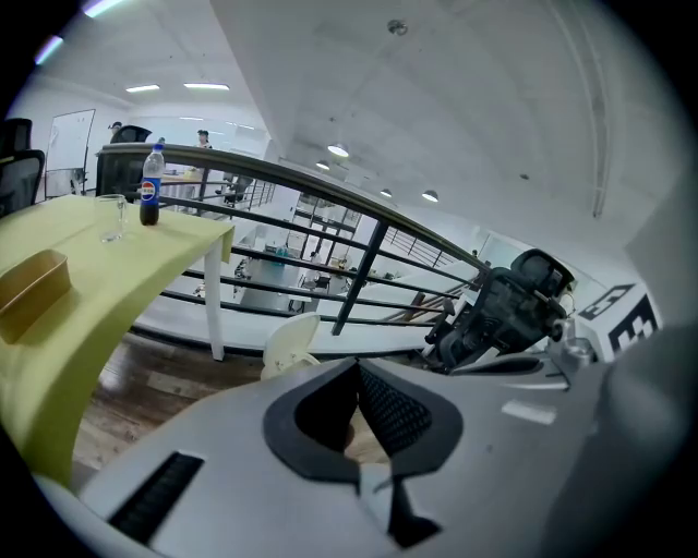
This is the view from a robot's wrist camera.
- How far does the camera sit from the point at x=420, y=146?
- Looks like 3280 millimetres.
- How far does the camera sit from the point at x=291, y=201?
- Looks like 6215 millimetres.
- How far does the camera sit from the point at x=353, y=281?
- Looks like 981 millimetres.
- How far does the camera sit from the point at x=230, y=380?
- Looks like 669 millimetres.
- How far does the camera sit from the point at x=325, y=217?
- Looks like 6705 millimetres.
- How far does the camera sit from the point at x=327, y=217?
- Looks like 6702 millimetres.
